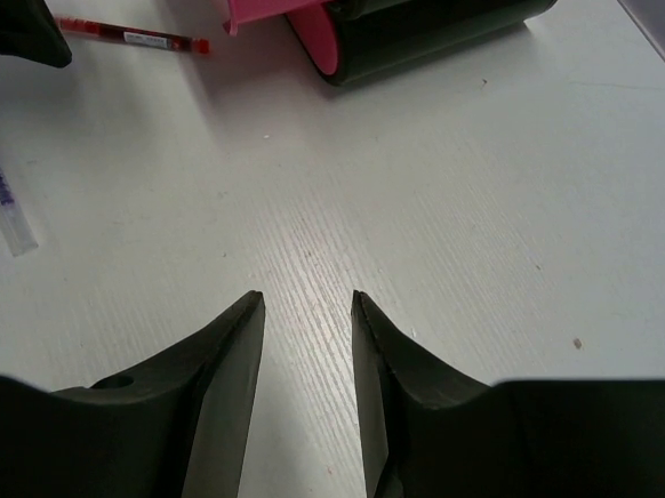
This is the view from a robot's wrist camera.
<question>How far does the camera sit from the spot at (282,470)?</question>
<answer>24.8 centimetres</answer>
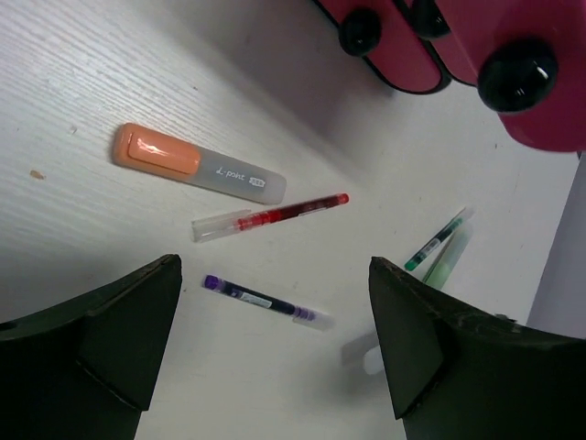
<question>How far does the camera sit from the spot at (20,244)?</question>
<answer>18.3 centimetres</answer>
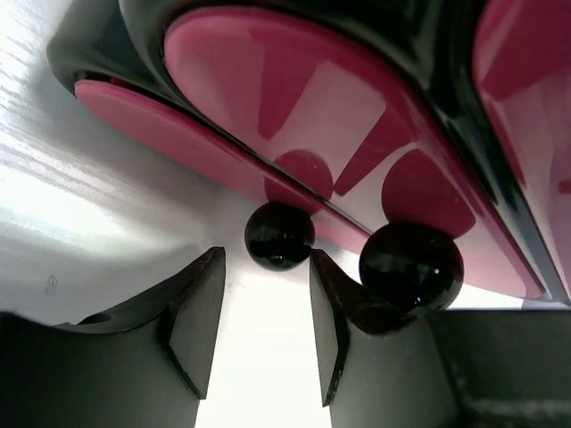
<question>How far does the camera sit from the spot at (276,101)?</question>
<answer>6.8 centimetres</answer>
